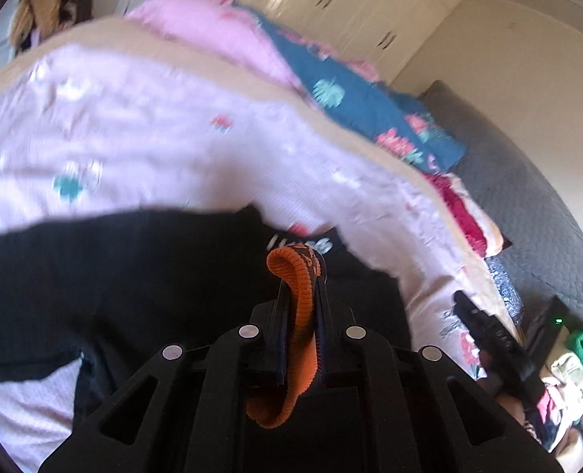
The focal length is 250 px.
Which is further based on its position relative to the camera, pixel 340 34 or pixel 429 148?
pixel 340 34

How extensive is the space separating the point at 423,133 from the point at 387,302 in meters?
1.034

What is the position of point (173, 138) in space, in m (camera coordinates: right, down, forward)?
(-0.176, -0.142, 0.313)

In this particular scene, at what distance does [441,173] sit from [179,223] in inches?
52.87

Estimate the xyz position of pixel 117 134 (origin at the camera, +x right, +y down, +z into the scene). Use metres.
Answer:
(-0.244, -0.138, 0.256)

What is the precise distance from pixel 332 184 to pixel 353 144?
1.243 ft

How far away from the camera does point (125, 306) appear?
163 millimetres

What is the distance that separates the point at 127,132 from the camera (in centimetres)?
26.8

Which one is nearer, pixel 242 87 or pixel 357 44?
pixel 242 87

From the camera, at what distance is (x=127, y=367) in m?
0.137

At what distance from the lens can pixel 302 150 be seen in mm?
502

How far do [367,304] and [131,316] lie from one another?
11.13 inches

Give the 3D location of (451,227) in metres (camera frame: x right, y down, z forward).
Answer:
(0.658, -0.030, 0.862)

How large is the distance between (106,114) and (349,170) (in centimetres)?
51.1

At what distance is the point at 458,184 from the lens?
111.2 cm

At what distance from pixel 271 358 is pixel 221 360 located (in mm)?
16

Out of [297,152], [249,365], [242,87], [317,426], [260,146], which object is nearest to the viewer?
[249,365]

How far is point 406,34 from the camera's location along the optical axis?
1.765 m

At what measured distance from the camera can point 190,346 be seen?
17.6 centimetres

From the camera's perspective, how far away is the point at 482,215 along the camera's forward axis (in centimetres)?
100.1

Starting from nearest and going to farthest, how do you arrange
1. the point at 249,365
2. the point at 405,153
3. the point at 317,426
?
the point at 249,365, the point at 317,426, the point at 405,153

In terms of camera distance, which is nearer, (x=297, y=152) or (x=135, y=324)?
(x=135, y=324)

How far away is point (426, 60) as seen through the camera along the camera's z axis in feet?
6.100
